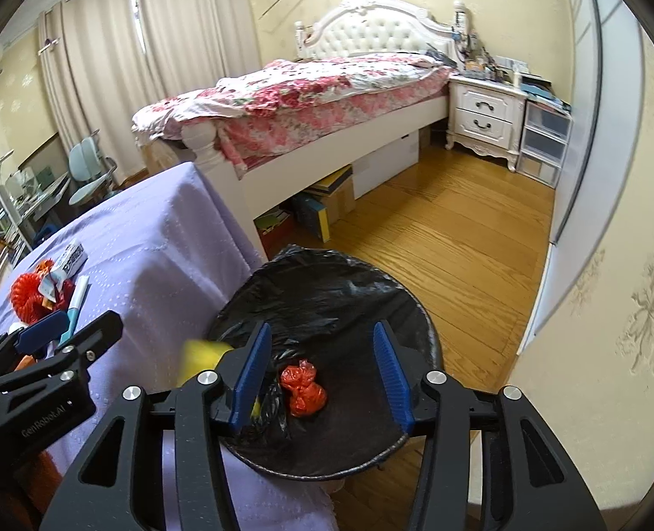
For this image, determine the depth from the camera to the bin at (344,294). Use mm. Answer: Around 341 mm.
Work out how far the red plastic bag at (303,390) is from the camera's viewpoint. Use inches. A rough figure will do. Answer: Around 12 in.
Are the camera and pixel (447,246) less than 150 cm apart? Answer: Yes.
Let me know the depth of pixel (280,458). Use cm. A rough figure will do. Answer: Around 21 cm.
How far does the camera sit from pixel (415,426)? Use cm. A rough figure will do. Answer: Around 6 cm.
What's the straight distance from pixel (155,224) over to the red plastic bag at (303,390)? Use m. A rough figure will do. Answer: Around 0.27 m.
